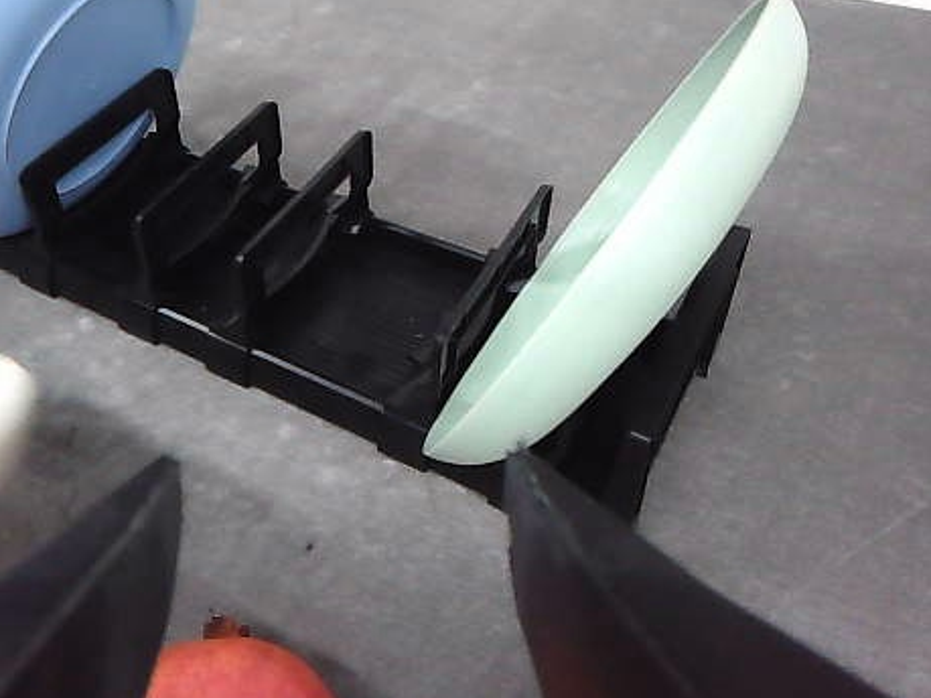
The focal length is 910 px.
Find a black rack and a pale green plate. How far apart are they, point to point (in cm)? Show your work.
Black rack: at (329, 307), depth ≈ 45.3 cm
Pale green plate: at (635, 246), depth ≈ 24.4 cm
Offset in the image plane ≈ 8.8 cm
Depth offset = 45.3 - 24.4 = 20.9 cm
Total distance = √(offset in the image plane² + depth offset²) = √(8.8² + 20.9²) = 22.7 cm
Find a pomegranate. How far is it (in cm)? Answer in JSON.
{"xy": [230, 692], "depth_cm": 25.6}
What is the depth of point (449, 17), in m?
0.67
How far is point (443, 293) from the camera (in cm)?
45.5
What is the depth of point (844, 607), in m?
0.34
